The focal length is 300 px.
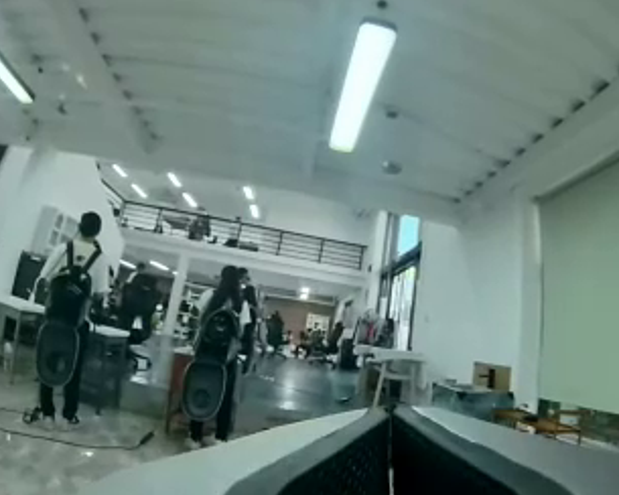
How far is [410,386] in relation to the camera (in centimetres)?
326.3

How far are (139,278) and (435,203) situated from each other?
367.1 centimetres

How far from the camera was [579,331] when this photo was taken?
1.64 meters

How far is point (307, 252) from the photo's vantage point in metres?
6.01

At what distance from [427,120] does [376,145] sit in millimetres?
590

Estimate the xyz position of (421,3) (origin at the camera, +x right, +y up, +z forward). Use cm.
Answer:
(53.6, 134.7, 134.7)

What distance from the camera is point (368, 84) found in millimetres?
1644

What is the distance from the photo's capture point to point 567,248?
191.0 cm

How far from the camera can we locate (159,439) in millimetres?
2270

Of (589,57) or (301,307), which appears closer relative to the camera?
(589,57)

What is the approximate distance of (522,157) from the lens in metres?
2.25

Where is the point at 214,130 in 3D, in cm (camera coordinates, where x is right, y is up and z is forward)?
(-97.8, 115.6, 302.9)

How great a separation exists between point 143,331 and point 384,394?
129.15 inches

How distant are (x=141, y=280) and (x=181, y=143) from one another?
1689mm

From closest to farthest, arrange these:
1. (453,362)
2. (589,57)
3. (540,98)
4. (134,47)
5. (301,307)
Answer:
(589,57) → (540,98) → (134,47) → (453,362) → (301,307)

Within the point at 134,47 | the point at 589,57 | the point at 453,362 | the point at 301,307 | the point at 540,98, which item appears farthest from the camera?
the point at 301,307

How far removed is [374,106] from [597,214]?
1.92 meters

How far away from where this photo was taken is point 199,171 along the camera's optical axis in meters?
3.39

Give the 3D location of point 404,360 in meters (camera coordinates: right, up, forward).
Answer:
(1.033, -1.275, 3.194)

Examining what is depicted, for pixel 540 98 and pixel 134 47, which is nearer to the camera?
pixel 540 98

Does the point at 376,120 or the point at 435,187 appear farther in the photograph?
the point at 435,187

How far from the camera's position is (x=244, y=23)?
175.2 cm

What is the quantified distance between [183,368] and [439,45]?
3.12 metres
